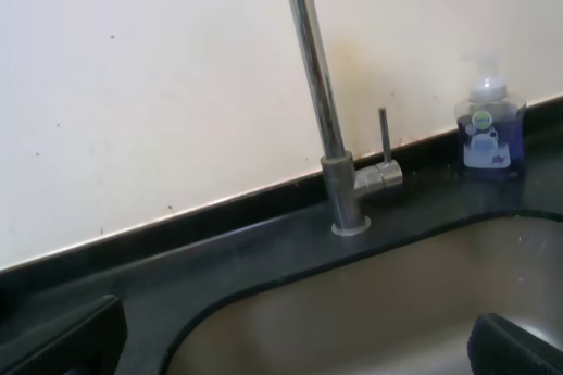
Q1. A person facing toward the camera: which side of the blue soap bottle located at [490, 129] is the faucet located at [321, 120] on for them, left or right?
A1. right

Q2. To list the faucet located at [321, 120] after the blue soap bottle located at [490, 129] when naming things across the image from one edge to the other, which edge, left or right, do you begin at?
A2. right

